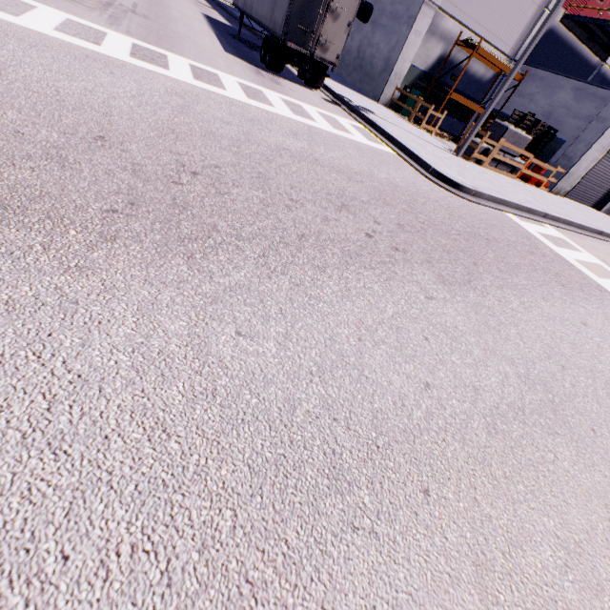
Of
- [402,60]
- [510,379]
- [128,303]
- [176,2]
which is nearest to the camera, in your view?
[128,303]

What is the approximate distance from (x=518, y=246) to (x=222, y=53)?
13.2m

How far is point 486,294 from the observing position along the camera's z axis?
188 inches

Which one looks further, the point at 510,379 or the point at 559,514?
the point at 510,379

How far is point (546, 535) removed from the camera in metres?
2.16

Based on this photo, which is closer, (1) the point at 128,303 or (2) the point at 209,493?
(2) the point at 209,493

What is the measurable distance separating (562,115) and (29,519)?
25.2 metres

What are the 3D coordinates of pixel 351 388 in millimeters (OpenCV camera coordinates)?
(374, 674, 2465)

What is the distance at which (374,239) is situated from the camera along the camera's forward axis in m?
4.71

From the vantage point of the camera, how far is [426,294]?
4.07 meters

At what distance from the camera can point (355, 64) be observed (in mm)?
21266

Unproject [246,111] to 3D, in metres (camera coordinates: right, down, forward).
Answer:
(-1.42, -4.70, 7.39)

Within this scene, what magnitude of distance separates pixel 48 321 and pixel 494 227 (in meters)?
9.29

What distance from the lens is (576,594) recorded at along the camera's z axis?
76.3 inches

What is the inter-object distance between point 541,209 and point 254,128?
1128cm

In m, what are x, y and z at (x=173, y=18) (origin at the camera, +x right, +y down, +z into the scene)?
(-6.30, -13.78, 14.67)

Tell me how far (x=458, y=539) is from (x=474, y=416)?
3.65ft

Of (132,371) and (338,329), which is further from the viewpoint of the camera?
(338,329)

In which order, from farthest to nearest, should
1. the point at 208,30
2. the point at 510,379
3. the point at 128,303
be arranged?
the point at 208,30, the point at 510,379, the point at 128,303

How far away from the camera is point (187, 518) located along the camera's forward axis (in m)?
1.51

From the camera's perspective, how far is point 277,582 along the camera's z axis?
146 centimetres

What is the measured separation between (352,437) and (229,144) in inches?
206

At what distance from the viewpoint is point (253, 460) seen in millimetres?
1809
